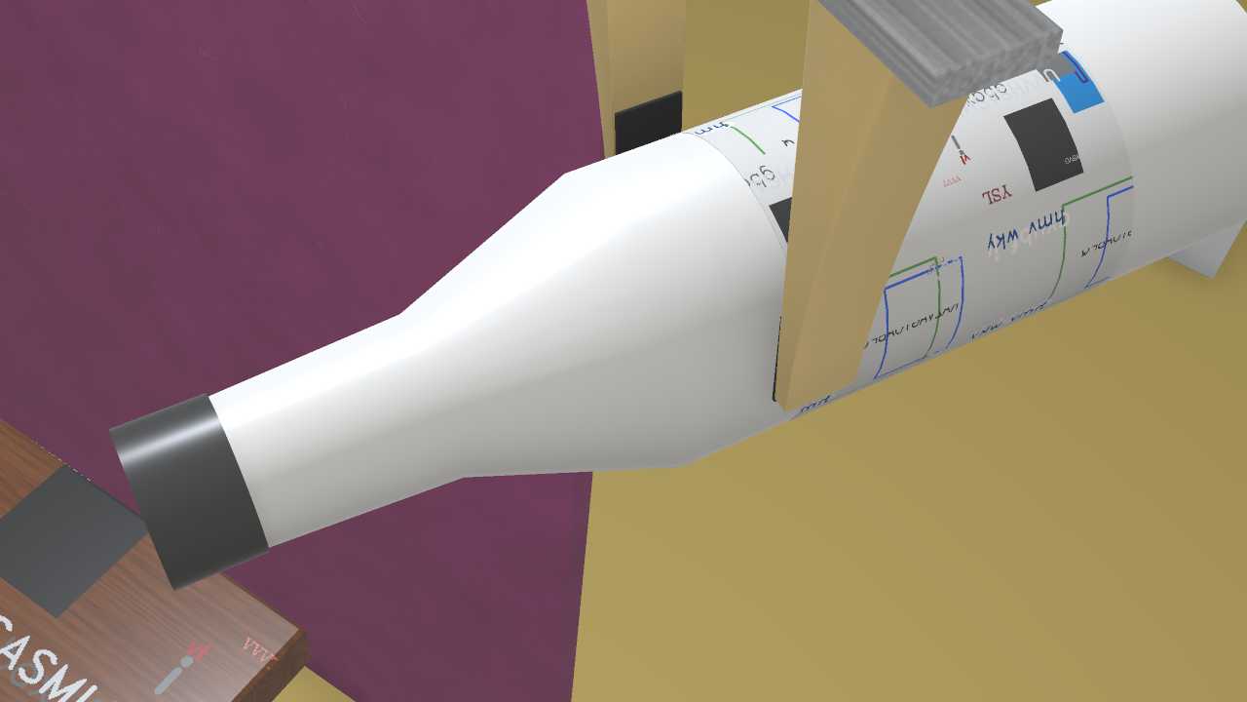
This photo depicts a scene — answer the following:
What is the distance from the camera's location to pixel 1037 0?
2.024m

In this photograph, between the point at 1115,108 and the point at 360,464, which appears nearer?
the point at 360,464

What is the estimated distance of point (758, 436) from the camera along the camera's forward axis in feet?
5.004

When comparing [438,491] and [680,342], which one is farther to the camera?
[438,491]

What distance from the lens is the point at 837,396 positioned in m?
0.284

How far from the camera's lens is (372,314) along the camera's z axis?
848 mm

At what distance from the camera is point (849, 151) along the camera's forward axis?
20.8 cm

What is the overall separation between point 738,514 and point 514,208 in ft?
2.661

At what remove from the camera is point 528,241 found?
0.264 meters

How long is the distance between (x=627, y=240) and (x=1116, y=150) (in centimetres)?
9.9

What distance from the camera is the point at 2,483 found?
2.232 ft

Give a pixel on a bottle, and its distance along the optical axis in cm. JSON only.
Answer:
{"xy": [691, 292], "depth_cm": 25.6}

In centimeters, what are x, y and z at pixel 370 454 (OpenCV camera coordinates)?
(-4.3, 1.8, 25.3)

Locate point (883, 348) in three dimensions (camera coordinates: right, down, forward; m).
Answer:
(0.048, 0.000, 0.277)

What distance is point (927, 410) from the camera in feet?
5.124

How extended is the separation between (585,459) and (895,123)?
94 mm

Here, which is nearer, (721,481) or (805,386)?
(805,386)

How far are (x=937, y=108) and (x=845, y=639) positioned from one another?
1227 millimetres
